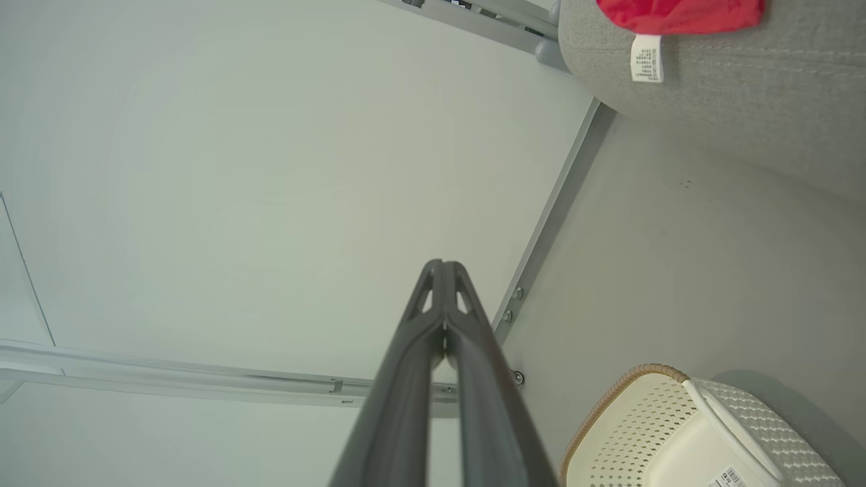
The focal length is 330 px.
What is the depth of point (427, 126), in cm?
65.4
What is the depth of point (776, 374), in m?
0.354
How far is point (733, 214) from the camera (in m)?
0.433
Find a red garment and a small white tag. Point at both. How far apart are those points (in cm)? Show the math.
Red garment: at (659, 17), depth ≈ 18.5 cm
Small white tag: at (647, 73), depth ≈ 21.2 cm
Offset across the image ≈ 2.1 cm
Depth offset = 21.2 − 18.5 = 2.7 cm
Straight-line distance = √(offset across the image² + depth offset²) = √(2.1² + 2.7²) = 3.4 cm
